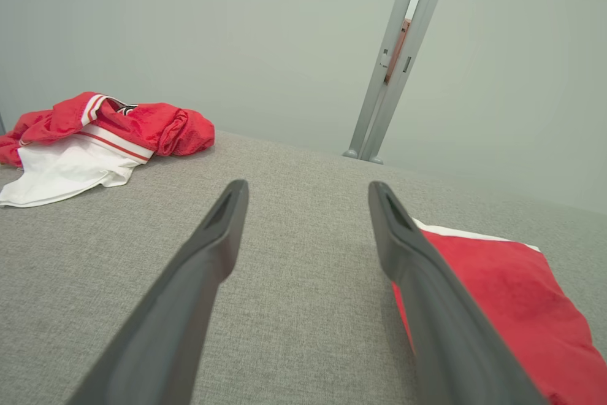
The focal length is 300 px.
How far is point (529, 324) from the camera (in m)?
0.21
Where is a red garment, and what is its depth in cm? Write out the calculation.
Position in the image: (142, 129)
Edges: (12, 130), (212, 125)
Apparent size = √((212 − 12)² + (130 − 125)²) = 200 px
True size ≈ 22.3 cm
Distance = focal length × true size / apparent size = 300 × 22.3 / 200 = 33.5 cm
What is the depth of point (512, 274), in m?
0.23
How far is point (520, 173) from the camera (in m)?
0.80
